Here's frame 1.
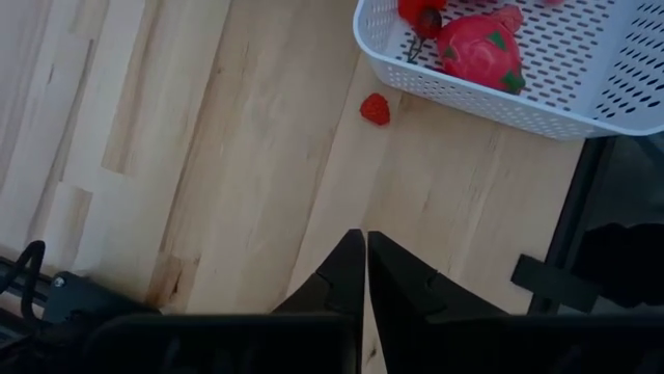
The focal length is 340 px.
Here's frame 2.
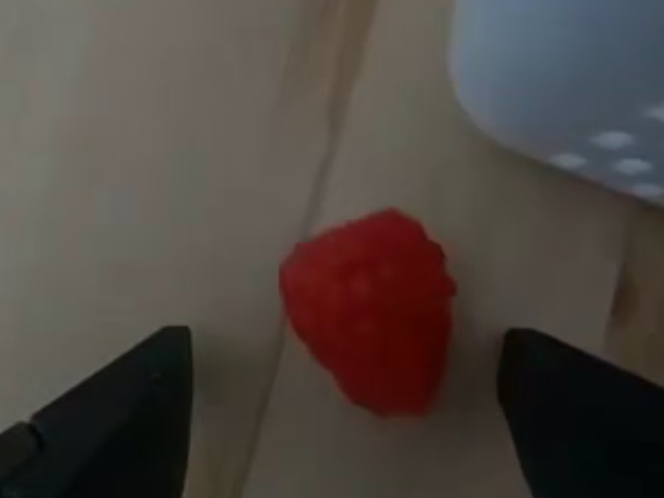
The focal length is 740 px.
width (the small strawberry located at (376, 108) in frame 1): 1 in.
